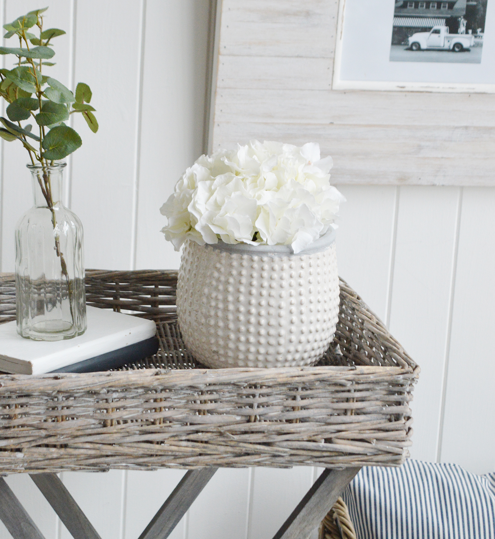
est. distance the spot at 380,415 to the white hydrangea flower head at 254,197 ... 23.2 centimeters
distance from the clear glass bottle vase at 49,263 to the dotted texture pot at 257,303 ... 21.6 centimeters
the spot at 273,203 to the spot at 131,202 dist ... 41.4 centimeters
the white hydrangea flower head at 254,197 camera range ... 80.2 centimeters
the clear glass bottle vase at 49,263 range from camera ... 86.1 centimeters
